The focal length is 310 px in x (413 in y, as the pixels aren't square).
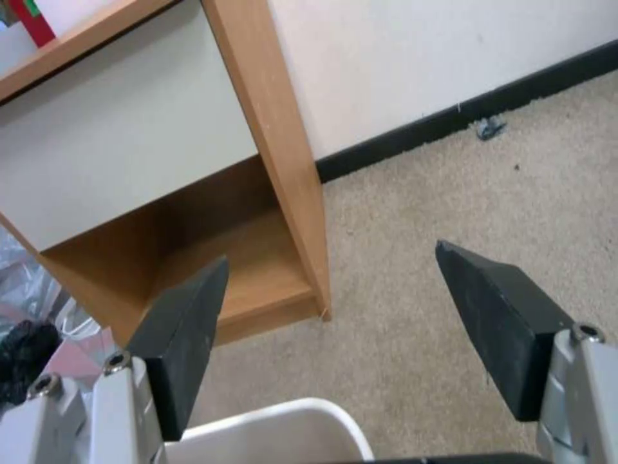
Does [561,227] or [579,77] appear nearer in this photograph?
[561,227]

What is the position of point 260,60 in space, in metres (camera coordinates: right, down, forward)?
(-0.071, -0.189, 0.452)

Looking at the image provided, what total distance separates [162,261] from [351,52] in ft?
1.82

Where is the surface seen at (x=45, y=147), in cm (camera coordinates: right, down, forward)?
(-32.7, -8.1, 38.3)

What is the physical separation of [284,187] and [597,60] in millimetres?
755

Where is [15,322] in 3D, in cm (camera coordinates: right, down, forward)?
(-73.1, 16.3, 77.1)

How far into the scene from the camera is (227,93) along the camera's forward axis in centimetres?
36.7

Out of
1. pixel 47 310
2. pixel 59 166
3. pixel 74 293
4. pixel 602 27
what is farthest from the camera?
pixel 47 310

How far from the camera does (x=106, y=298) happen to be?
56.9 centimetres

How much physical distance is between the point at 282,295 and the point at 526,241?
0.42 m

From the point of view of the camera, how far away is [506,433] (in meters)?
0.39

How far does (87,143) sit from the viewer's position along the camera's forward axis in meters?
0.38

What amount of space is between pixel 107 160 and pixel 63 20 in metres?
0.39

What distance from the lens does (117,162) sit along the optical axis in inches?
15.81

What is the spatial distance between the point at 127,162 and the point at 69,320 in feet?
2.15

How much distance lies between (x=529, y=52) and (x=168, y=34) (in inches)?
28.82

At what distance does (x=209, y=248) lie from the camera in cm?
70.2

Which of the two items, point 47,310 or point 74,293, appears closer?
point 74,293

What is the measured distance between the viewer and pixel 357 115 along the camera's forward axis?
2.407ft

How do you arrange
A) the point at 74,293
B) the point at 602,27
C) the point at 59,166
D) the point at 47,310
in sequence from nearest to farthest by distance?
the point at 59,166, the point at 74,293, the point at 602,27, the point at 47,310

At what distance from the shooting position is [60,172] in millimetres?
402

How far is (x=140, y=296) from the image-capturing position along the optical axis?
653 millimetres
